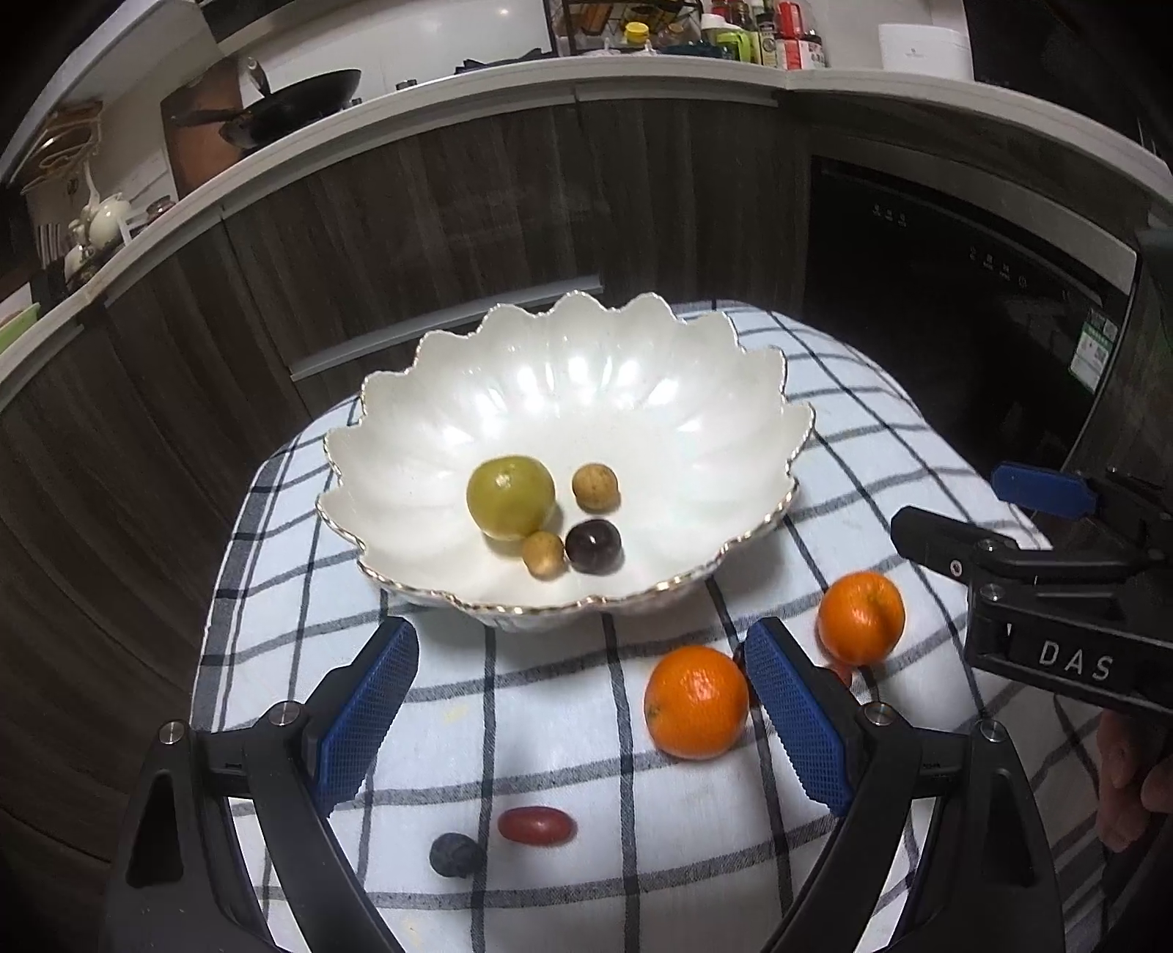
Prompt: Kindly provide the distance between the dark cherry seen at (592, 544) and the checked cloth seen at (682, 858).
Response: 15.0 cm

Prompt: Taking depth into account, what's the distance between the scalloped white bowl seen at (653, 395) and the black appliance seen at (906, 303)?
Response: 49.8 cm

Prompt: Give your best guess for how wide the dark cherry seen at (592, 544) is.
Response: 2.7 cm

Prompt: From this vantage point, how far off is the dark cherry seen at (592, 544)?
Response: 21.8 cm

